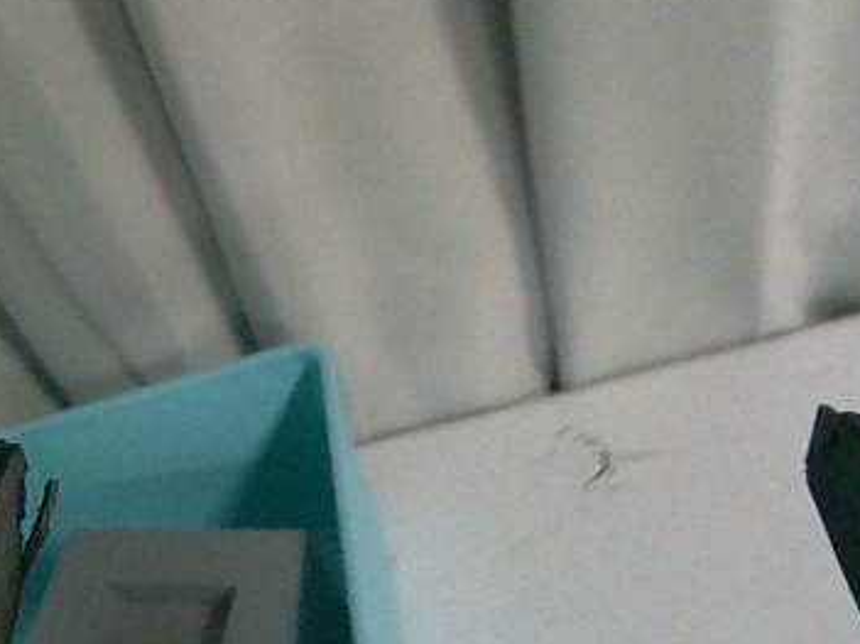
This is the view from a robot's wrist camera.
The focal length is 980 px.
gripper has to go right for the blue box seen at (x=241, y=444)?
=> no
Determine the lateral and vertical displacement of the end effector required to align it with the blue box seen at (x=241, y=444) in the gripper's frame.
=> left by 1.2 in; down by 7.6 in
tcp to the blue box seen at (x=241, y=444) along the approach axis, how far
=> approx. 8.3 in
